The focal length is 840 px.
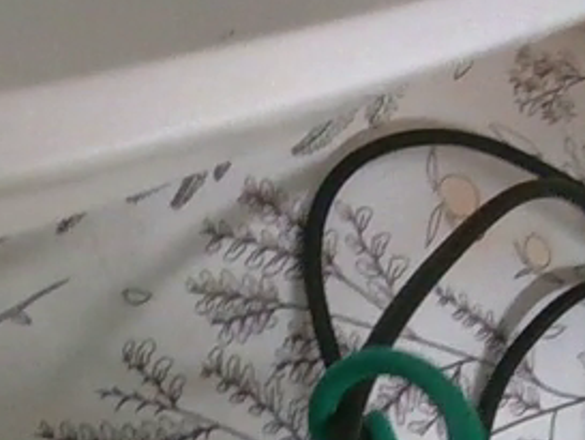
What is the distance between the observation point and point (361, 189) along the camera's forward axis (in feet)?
0.490

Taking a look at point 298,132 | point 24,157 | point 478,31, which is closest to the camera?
point 24,157

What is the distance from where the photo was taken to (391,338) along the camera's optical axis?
0.135m

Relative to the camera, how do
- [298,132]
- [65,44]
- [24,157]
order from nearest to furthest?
[24,157] → [65,44] → [298,132]

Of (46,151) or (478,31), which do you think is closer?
(46,151)

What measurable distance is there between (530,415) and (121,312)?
79mm

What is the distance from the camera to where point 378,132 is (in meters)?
0.156

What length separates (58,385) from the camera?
0.111 m

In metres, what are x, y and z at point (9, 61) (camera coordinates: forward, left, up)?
(0.119, 0.041, 0.023)

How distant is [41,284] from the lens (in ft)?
0.375

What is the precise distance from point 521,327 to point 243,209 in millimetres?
60

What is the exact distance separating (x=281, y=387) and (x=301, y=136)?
0.044 meters

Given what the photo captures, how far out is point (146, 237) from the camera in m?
0.125

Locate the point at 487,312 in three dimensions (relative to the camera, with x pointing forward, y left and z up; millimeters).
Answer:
(155, -35, -17)

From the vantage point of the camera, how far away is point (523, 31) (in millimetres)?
79

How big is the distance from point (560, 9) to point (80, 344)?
7.3 centimetres

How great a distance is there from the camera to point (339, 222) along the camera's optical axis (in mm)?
145

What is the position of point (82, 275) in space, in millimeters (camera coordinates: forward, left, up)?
(118, 30, -8)

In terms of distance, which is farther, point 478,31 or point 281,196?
point 281,196

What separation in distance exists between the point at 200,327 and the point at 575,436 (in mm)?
78

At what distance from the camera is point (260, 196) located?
138 mm

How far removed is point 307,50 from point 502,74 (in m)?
0.123

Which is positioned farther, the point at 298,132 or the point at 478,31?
the point at 298,132
